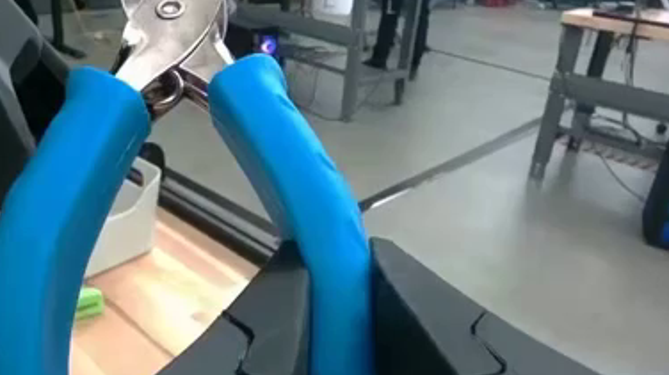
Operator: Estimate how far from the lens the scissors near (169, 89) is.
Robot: About 4.5 in
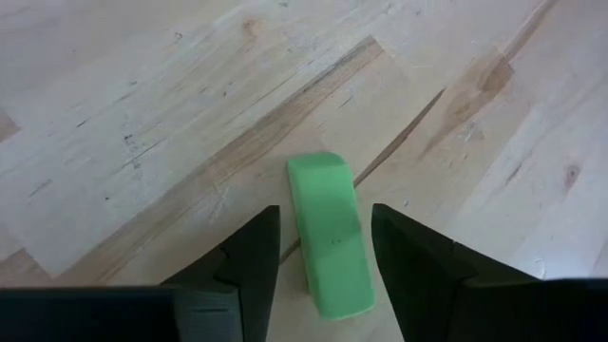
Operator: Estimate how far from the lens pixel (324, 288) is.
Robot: About 3.8 in
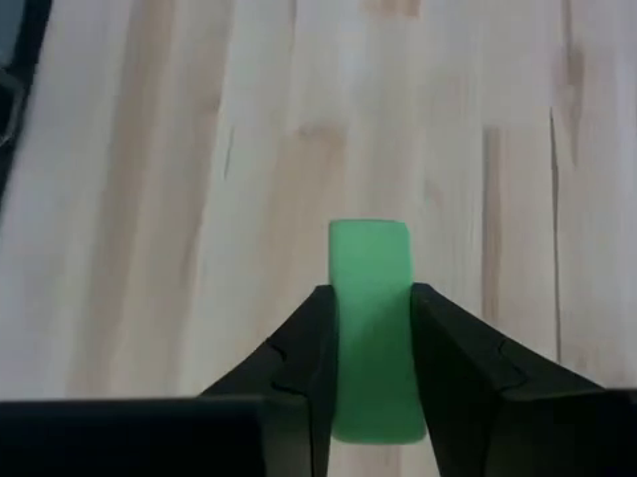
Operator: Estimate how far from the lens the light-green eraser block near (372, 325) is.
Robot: About 3.7 in
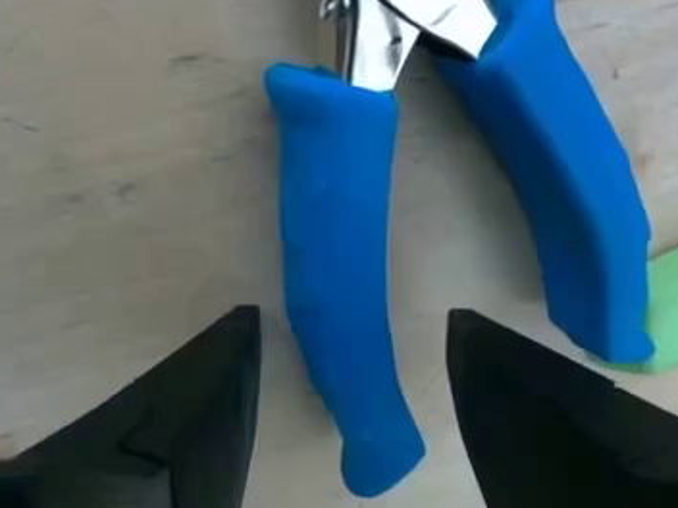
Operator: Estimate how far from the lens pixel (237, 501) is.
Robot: About 3.5 in
